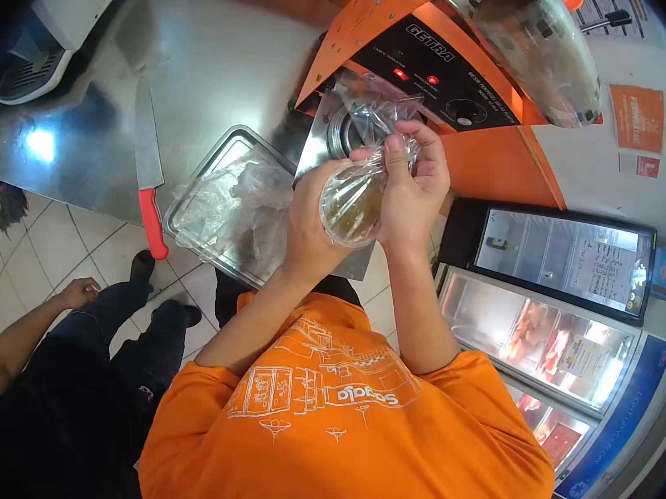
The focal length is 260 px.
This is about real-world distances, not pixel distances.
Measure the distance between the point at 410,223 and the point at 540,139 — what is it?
2.929ft

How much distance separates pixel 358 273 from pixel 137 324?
1079 millimetres

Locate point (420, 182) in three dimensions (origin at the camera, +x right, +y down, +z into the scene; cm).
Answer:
(8.8, -6.8, 24.3)

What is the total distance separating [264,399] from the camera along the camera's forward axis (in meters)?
0.23

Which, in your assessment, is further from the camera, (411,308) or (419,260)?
(411,308)

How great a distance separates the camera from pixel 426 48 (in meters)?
0.18

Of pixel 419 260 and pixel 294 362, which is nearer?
pixel 419 260

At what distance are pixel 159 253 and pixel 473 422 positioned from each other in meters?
0.52

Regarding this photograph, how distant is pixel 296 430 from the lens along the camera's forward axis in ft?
0.68

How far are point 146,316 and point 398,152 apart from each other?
1315 millimetres

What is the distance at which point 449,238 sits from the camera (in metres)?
1.66

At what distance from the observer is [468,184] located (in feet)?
4.97

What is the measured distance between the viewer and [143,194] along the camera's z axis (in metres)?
0.35

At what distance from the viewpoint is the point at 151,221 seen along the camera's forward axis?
36.1 cm

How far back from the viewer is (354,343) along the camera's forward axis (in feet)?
1.29

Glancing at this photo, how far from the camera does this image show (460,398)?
0.25m

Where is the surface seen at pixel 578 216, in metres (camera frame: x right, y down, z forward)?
(1.497, -0.208, 1.004)

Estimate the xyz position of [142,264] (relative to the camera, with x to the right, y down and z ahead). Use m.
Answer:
(-0.892, 0.071, 0.952)

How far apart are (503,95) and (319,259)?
0.29m

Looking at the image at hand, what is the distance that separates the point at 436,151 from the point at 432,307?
17.8 centimetres
